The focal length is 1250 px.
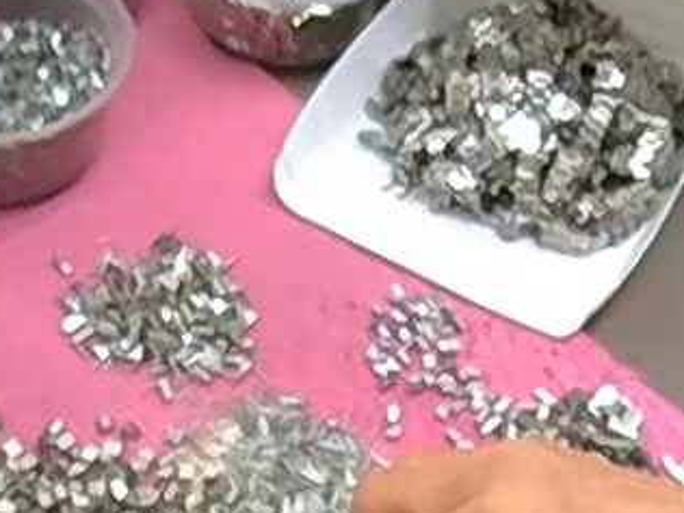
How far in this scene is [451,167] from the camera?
52.4 centimetres

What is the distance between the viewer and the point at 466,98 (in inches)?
21.16

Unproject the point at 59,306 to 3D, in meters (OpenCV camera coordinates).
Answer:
(-0.108, 0.019, 0.478)

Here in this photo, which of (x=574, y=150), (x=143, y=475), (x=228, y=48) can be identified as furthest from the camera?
(x=228, y=48)

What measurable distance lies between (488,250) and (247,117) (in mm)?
125

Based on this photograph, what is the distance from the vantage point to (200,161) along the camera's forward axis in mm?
532

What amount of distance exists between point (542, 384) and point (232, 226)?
0.14 meters

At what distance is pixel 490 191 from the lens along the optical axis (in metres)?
0.52

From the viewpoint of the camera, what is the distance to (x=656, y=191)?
0.53 metres

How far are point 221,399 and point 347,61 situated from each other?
0.17m

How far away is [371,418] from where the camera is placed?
452mm

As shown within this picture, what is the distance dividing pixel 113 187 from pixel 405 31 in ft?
0.51

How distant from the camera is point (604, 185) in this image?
1.735 feet

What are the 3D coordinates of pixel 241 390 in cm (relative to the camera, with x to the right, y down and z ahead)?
(-3.7, 4.9, 45.8)

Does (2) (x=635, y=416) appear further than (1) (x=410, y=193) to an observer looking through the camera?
No

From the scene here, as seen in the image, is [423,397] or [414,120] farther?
[414,120]

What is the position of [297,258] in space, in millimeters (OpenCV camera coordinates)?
(-18, 1, 502)

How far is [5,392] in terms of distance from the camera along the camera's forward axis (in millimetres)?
449

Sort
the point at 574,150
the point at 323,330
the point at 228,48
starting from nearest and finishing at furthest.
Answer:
the point at 323,330 < the point at 574,150 < the point at 228,48

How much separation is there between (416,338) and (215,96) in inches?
6.35

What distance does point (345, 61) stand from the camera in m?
0.55

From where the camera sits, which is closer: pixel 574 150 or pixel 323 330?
pixel 323 330

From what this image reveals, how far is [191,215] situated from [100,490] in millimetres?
133
